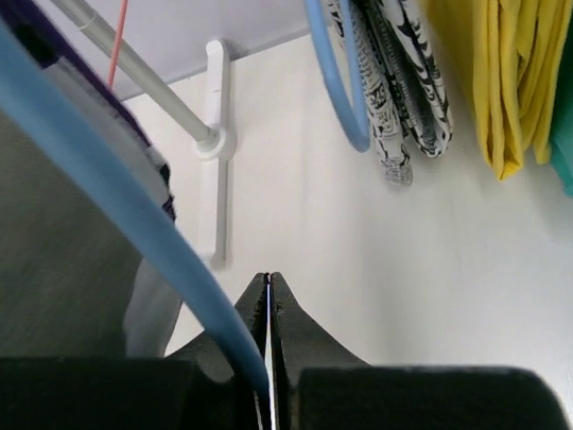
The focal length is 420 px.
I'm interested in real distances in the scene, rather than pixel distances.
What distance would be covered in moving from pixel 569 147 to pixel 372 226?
0.196 meters

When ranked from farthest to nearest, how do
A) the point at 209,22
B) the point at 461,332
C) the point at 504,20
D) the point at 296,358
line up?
the point at 209,22 > the point at 461,332 > the point at 504,20 > the point at 296,358

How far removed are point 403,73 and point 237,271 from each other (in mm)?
307

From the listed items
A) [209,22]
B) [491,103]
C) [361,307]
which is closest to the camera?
[491,103]

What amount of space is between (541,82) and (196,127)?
0.386 meters

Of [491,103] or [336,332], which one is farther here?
[336,332]

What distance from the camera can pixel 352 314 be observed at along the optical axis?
43.4cm

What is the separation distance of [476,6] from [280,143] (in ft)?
1.097

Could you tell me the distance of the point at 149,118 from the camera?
705 mm

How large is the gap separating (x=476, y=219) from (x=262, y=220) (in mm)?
246

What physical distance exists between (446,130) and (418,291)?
157mm

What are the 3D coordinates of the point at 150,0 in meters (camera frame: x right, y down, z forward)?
(-0.192, -0.302, 0.584)

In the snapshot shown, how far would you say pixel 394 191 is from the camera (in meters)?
0.461

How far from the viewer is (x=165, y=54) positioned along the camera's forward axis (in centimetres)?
67.9

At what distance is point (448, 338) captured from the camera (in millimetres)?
387

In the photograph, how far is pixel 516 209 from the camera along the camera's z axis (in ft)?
1.315

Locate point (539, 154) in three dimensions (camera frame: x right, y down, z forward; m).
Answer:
(0.224, -0.053, 0.371)

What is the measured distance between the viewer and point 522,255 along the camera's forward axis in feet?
1.260

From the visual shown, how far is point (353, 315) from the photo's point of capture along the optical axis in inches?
17.05

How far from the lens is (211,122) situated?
59.7cm

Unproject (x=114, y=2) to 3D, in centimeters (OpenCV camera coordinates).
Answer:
(-24.6, -30.2, 58.7)

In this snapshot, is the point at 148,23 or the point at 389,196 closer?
the point at 389,196
